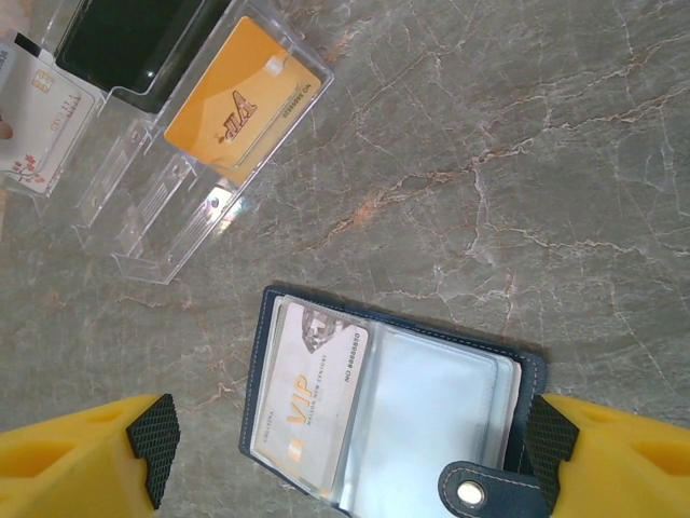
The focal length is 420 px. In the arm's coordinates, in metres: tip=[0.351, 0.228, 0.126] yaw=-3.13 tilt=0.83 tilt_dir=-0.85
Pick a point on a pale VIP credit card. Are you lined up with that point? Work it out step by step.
Pale VIP credit card: pixel (307, 405)
Going straight down, the gripper lands at: (489, 368)
Error right in the picture: about -0.096 m
Error up in the picture: about -0.025 m
Picture right, in the arm's axes = (cos(yaw), sin(yaw)) = (cos(-3.13), sin(-3.13)) = (-1.000, -0.012)
Picture up, in the arm's axes = (-sin(yaw), cos(yaw)) = (0.012, -1.000)
Move = error right * picture right + error up * picture up = -0.096 * (-1.000, -0.012) + (-0.025) * (0.012, -1.000) = (0.096, 0.026) m
Goal = tip + move = (0.351, 0.228) + (0.096, 0.026) = (0.447, 0.254) m
Length of the move = sqrt(0.096^2 + 0.026^2) = 0.099 m
Lined up (within 0.02 m)? 0.099 >= 0.02, so no
